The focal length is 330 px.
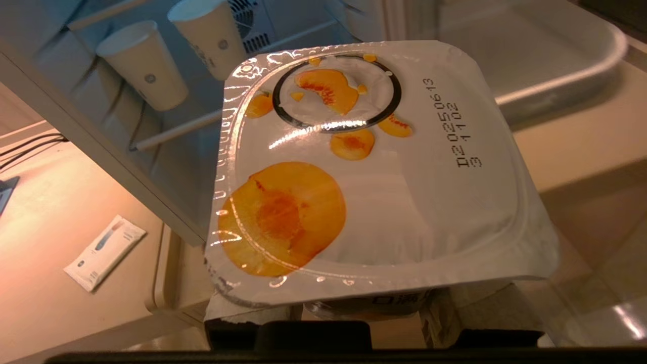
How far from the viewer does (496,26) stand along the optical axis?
70.5 cm

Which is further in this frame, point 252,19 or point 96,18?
point 252,19

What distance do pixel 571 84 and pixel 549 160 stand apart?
126 millimetres

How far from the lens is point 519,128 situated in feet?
1.73

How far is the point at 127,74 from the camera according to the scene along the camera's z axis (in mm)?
384

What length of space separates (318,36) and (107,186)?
0.56 m

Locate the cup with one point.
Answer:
(374, 167)

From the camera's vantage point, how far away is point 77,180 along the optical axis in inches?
29.62

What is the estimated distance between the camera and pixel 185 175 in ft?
1.67

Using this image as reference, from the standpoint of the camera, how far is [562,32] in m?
0.62

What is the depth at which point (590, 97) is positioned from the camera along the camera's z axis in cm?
52.6

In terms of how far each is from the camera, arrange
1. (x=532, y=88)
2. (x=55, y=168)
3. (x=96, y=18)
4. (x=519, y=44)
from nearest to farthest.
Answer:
(x=96, y=18) < (x=532, y=88) < (x=519, y=44) < (x=55, y=168)

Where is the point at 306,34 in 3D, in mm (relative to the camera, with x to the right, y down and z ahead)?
(-26, -212, 470)

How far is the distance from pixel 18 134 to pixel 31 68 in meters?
0.90

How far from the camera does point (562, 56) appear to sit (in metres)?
0.60

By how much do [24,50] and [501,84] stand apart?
666 millimetres

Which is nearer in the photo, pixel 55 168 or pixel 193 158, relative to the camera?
pixel 193 158

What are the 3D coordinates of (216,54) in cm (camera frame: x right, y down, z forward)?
(-13.3, -15.7, 40.1)
